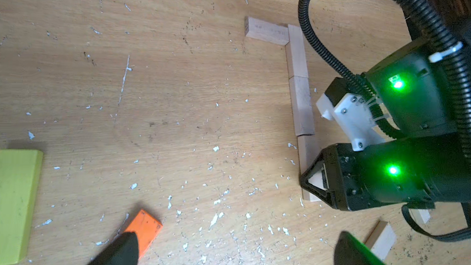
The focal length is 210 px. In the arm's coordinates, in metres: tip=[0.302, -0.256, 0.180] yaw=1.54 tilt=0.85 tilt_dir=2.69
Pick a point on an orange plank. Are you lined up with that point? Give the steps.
Orange plank: at (145, 227)
Where the gripper would land, going straight down: (170, 209)
Offset right in the picture ~ -0.026 m
Offset up in the picture ~ -0.014 m
Picture right, in the arm's axes = (cos(yaw), sin(yaw)) = (cos(1.54), sin(1.54)) = (0.031, 1.000)
Picture up, in the arm's axes = (-sin(yaw), cos(yaw)) = (-1.000, 0.031)
Move = offset right * picture right + offset up * picture up = -0.026 * (0.031, 1.000) + (-0.014) * (-1.000, 0.031) = (0.013, -0.026) m
Target = tip + move = (0.302, -0.256) + (0.013, -0.026) = (0.315, -0.282) m
Distance to move = sqrt(0.013**2 + (-0.026)**2) = 0.029 m
Lined up (within 0.02 m)? 0.029 >= 0.02, so no
